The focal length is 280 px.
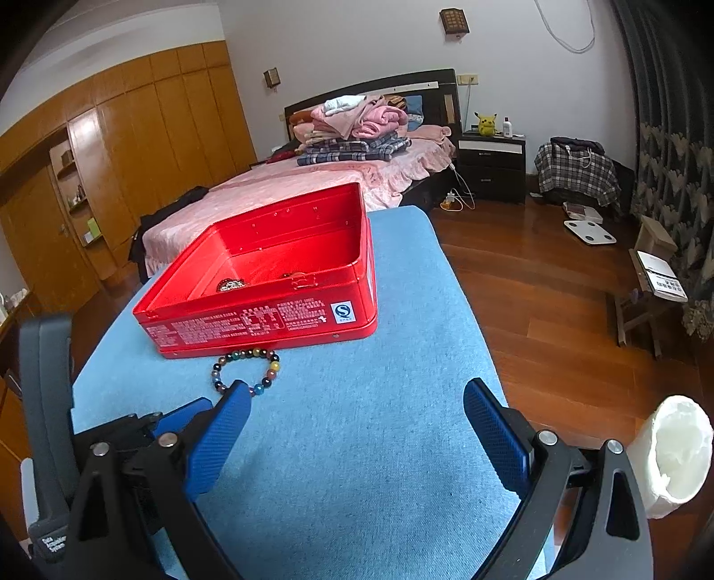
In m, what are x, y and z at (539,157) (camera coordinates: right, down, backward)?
(1.269, -1.025, -1.387)

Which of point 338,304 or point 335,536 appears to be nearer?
point 335,536

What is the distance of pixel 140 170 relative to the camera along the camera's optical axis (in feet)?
6.640

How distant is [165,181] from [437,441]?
136.34 inches

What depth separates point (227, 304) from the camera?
0.197 metres

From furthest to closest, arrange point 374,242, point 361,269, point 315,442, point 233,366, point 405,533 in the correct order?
point 374,242
point 233,366
point 361,269
point 315,442
point 405,533

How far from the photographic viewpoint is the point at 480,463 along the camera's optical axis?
0.399 ft

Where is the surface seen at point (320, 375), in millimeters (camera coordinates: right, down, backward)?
(-27, 52, -198)

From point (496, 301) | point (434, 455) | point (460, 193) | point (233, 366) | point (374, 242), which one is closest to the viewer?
point (434, 455)

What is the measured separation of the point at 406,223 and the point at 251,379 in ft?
0.981

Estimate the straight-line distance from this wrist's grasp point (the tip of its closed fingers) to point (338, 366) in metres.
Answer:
0.074

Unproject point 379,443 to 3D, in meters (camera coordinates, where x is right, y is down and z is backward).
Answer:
(0.013, 0.082, -0.148)

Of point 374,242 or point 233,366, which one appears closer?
point 233,366

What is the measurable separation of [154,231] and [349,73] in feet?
7.087

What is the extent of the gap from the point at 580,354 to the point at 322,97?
9.560ft

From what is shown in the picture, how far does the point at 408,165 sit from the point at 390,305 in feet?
4.409

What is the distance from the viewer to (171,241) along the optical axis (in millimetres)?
921

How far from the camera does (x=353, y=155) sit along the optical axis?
122.5cm

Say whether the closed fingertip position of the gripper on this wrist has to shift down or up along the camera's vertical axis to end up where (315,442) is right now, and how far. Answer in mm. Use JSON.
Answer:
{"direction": "down", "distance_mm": 50}

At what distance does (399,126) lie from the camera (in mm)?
1224

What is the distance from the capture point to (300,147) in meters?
2.160

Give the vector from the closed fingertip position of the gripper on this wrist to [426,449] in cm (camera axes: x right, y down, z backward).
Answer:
(3.8, 4.6, -0.9)

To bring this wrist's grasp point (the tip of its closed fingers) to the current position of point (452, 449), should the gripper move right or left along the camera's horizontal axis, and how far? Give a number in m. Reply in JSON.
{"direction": "right", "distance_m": 0.053}

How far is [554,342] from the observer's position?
721mm

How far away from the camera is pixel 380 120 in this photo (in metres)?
1.091

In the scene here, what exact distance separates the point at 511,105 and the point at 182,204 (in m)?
2.499

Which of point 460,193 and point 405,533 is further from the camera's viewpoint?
point 460,193
